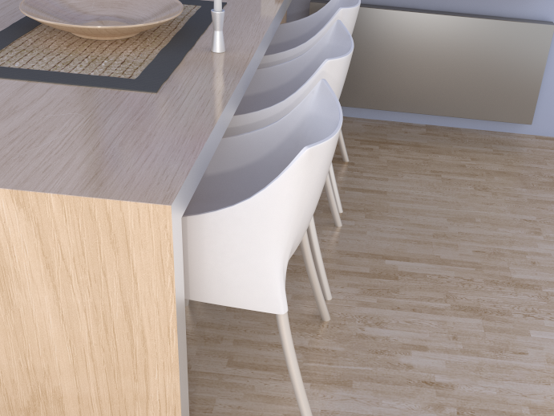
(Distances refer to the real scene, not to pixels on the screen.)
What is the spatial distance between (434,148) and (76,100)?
204cm

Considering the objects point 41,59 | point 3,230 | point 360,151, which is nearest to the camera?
point 3,230

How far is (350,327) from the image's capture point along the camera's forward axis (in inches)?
87.1

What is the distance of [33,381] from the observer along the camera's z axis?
5.47 ft

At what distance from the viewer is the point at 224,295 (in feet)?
5.48

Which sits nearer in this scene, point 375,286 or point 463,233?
point 375,286

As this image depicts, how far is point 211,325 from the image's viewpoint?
2.20 metres

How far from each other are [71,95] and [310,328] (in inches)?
38.1

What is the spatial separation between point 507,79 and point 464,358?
5.95 ft

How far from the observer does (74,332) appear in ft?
5.18

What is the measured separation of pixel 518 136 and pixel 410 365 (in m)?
1.96

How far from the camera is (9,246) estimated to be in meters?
1.49

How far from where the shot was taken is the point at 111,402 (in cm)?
167

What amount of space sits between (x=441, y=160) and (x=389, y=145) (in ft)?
0.88

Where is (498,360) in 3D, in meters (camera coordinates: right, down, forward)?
(0.67, 0.46, 2.09)

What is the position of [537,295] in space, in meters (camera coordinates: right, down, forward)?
(0.90, 0.30, 2.39)

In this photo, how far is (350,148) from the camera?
11.1 ft

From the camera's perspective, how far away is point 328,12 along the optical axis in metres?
2.94

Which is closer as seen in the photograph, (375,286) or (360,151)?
(375,286)

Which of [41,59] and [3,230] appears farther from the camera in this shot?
[41,59]

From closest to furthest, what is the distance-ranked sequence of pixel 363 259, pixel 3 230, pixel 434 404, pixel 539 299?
1. pixel 3 230
2. pixel 434 404
3. pixel 539 299
4. pixel 363 259

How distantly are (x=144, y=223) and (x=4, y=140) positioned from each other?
43cm

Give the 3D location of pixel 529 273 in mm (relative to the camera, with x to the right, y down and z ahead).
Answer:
(914, 236, 2508)
